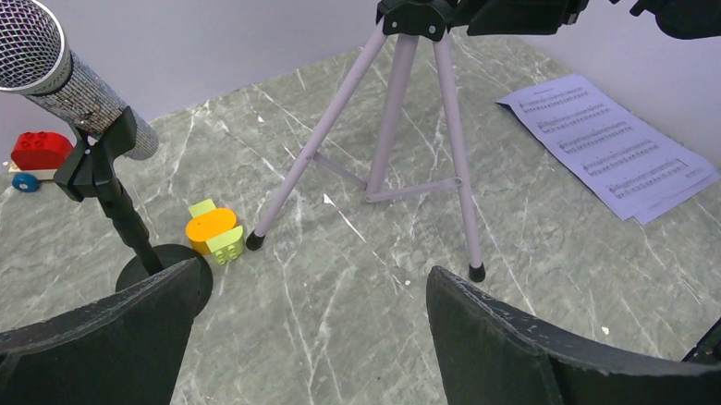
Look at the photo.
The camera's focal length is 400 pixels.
Will a move to the left bring the gripper farther from the microphone located at (24, 55)? Yes or no?
No
Estimate from the photo: is the orange-and-yellow-green block located at (215, 234) more than 20 cm from the gripper's fingertips in a straight line? Yes or no?
Yes
To place the microphone located at (24, 55) at the orange-and-yellow-green block located at (215, 234), would a person move it down or up in the picture?
down
Thinking about the microphone located at (24, 55), would the orange-and-yellow-green block located at (215, 234) need to go farther away from the camera or closer to the camera to end up in the same spot?
closer
